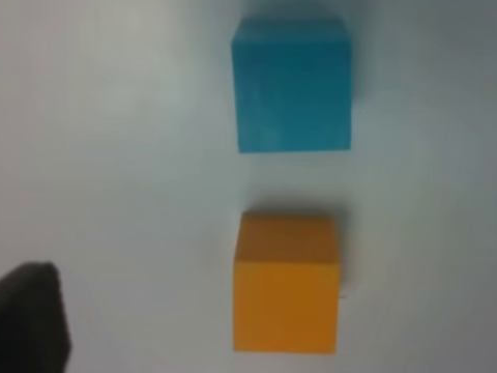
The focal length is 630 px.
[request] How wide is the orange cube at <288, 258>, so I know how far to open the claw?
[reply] 4.0 cm
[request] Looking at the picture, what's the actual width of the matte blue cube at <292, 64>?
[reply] 4.0 cm
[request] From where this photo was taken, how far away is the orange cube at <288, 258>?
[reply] 24.1 cm
